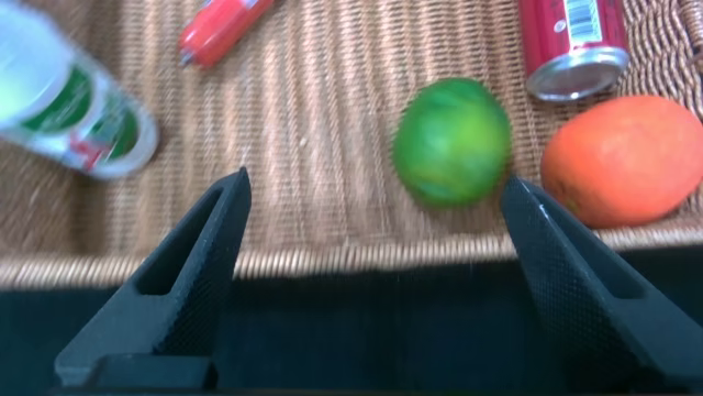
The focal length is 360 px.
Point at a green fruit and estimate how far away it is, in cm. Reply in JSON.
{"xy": [453, 140], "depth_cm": 19.2}
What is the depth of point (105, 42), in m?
0.256
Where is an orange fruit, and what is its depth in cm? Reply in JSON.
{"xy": [621, 160], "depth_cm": 18.0}
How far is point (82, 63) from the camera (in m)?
0.170
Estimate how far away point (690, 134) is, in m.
0.174
